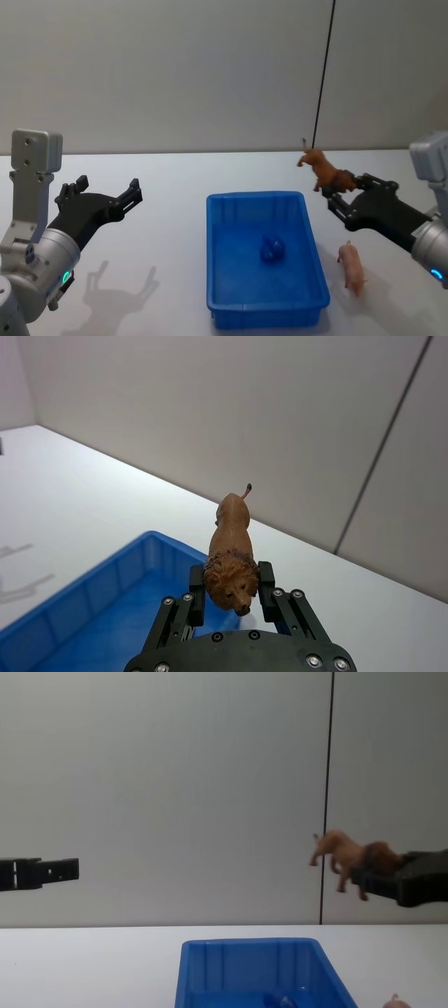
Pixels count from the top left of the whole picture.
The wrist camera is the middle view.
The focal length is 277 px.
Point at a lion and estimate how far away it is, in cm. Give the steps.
Pixel: (234, 543)
Edge pixels: (208, 550), (252, 550)
Size in the image = 252 − 208 = 44 px
Physical size ≈ 2.6 cm
Distance = focal length × physical size / size in the image = 277 × 2.6 / 44 = 16.4 cm
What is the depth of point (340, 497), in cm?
47.0
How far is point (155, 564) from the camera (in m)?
0.42
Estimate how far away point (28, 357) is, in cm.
76.8
